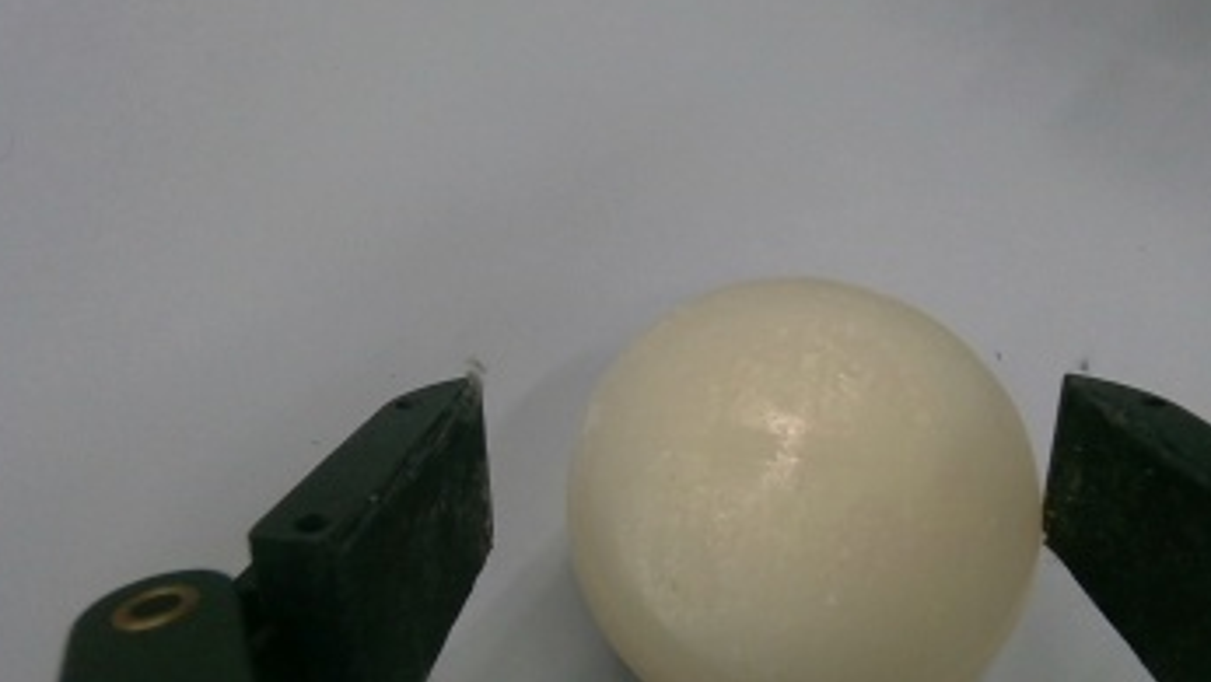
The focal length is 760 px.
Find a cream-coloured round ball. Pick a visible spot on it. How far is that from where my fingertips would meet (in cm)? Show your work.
Where the fingertips would meet: at (754, 428), depth ≈ 11.4 cm
Cream-coloured round ball: at (806, 491), depth ≈ 9.9 cm
Ahead = object depth − fingertip depth = 9.9 − 11.4 = -1.5 cm
Right of the fingertips ≈ 0.6 cm
Down from the fingertips ≈ 0.7 cm
Total distance = √(ahead² + right² + down²) = √((-1.5)² + 0.6² + 0.7²) = 1.8 cm
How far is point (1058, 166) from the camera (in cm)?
17.4
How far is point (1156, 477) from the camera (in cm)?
7.8
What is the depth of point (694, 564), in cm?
9.5
